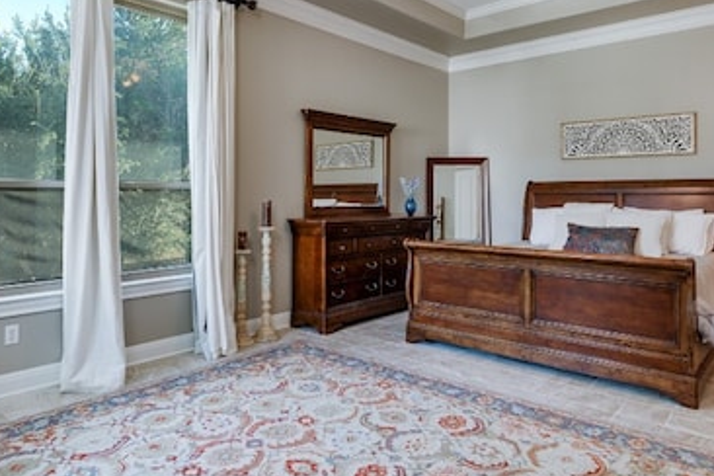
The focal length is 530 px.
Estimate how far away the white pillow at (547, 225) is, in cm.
515.6
